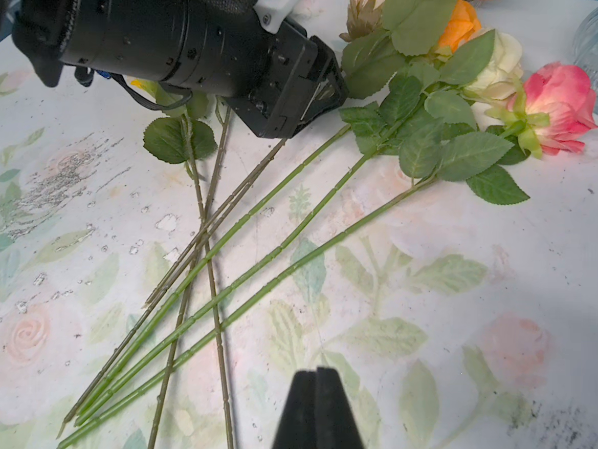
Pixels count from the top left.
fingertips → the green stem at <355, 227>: 213 mm
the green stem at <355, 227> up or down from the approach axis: Down
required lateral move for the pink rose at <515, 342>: Right
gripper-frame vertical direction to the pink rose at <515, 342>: Down
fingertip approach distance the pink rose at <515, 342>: 112 mm
